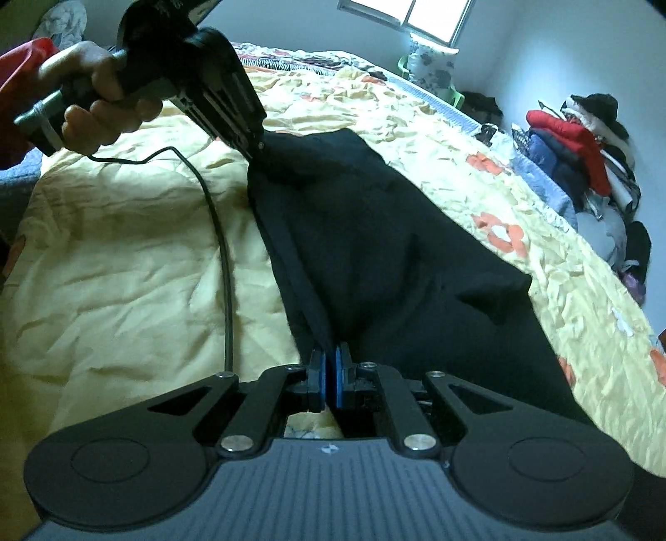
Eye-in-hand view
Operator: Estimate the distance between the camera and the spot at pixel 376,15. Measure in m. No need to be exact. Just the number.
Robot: 1.72
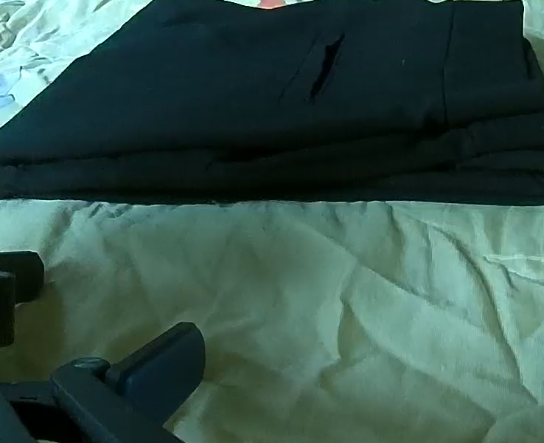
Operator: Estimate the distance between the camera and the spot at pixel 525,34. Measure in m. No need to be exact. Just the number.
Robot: 0.33
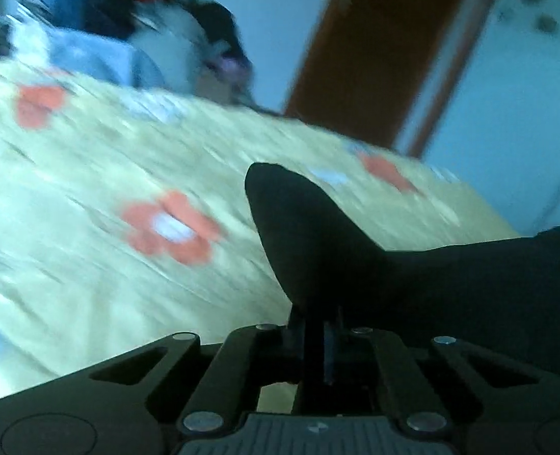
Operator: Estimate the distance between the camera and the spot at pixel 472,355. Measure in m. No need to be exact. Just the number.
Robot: 0.08
